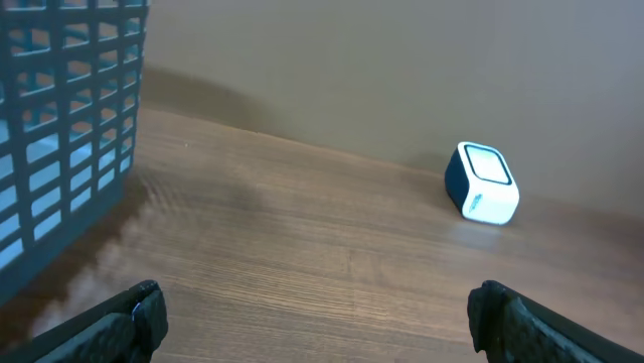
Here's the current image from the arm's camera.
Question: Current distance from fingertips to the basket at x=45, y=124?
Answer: approximately 221 mm

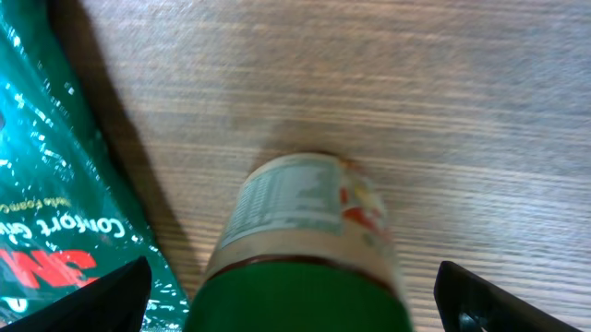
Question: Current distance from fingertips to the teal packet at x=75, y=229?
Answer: approximately 115 mm

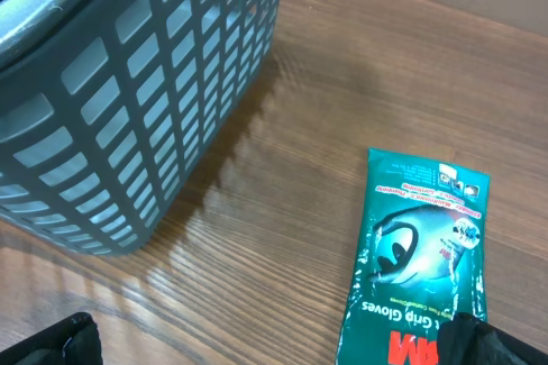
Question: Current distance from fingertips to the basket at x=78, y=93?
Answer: approximately 139 mm

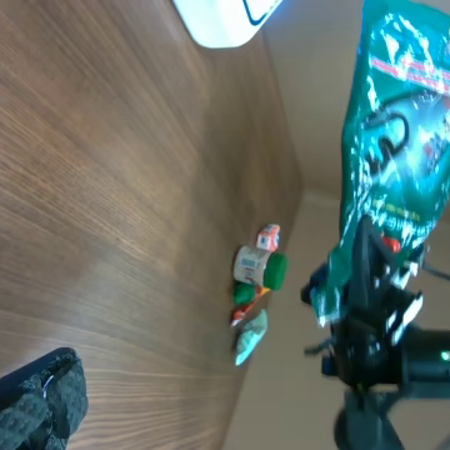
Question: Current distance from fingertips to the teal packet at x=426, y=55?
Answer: approximately 305 mm

